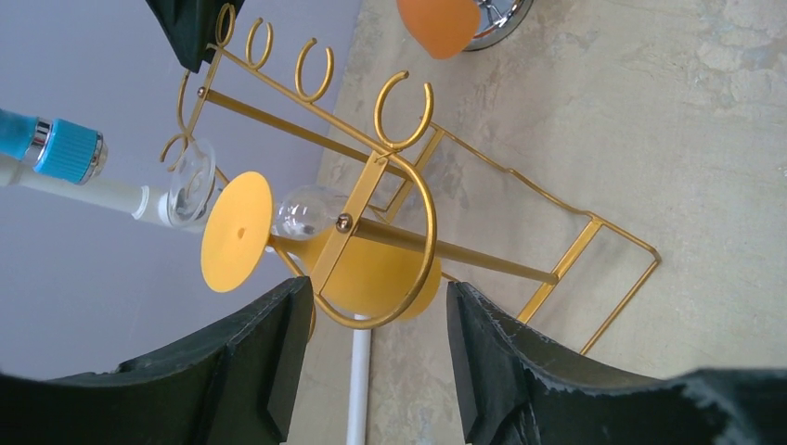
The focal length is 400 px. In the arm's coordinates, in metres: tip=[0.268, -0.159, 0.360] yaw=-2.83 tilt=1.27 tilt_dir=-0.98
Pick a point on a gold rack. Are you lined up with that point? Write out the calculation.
Gold rack: at (356, 227)
Spot straight below the gripper: (612, 334)
Offset right in the picture ≈ -0.032 m
Offset up in the picture ≈ 0.035 m
Picture right, in the arm's axes = (cos(yaw), sin(yaw)) = (cos(-2.83), sin(-2.83)) = (-0.952, -0.307)
Picture up, in the arm's axes = (-sin(yaw), cos(yaw)) = (0.307, -0.952)
Move = offset right × picture right + offset up × picture up = -0.032 × (-0.952, -0.307) + 0.035 × (0.307, -0.952) = (0.041, -0.023) m
New position = tip + move = (0.268, -0.159) + (0.041, -0.023) = (0.309, -0.182) m
Length of the move = √(0.041² + (-0.023)²) = 0.047 m
Lined up (within 0.02 m)? 0.047 ≥ 0.02, so no
